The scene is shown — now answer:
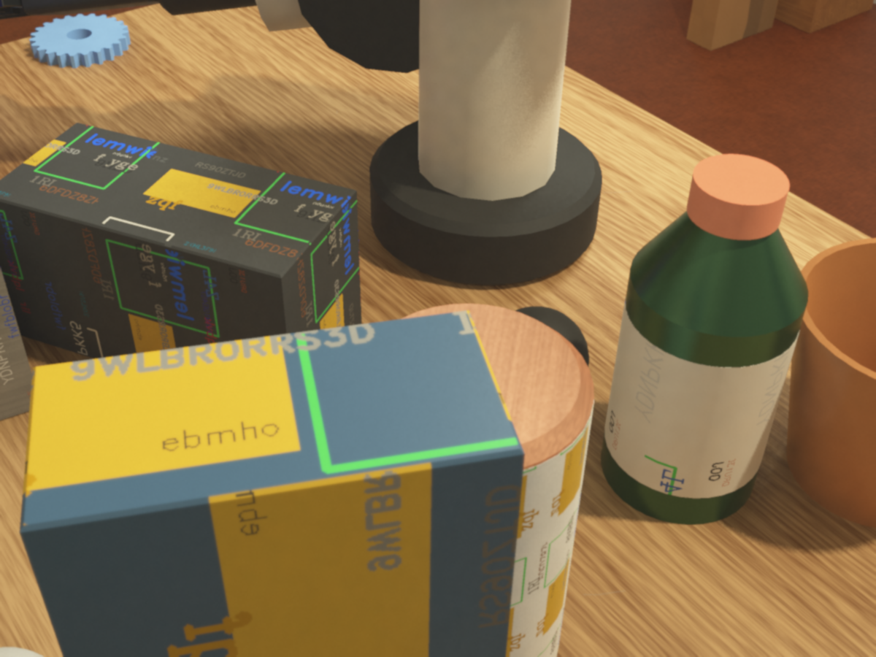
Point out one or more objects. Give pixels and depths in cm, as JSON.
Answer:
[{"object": "bottle", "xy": [704, 347], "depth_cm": 35.8}]

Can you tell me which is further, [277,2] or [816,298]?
[277,2]

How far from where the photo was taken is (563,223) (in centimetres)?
50.8

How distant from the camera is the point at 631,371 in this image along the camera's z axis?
0.387m

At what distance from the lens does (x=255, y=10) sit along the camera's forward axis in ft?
2.469

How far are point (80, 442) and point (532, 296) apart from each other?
0.334m

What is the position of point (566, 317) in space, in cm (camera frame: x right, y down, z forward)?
(5.1, -0.4, 44.3)

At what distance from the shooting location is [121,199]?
0.440 meters

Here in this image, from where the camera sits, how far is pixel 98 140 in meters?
0.474

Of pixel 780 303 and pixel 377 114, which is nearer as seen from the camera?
pixel 780 303

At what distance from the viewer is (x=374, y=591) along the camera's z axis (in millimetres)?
220

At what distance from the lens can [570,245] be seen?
522 mm

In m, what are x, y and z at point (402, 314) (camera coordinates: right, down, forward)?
(-0.016, -0.006, 0.505)

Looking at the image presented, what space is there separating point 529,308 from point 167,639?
0.256 m

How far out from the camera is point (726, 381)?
1.200 ft

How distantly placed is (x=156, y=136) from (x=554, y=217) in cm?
24.8

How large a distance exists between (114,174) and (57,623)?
0.925 ft

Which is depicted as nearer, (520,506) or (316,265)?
(520,506)
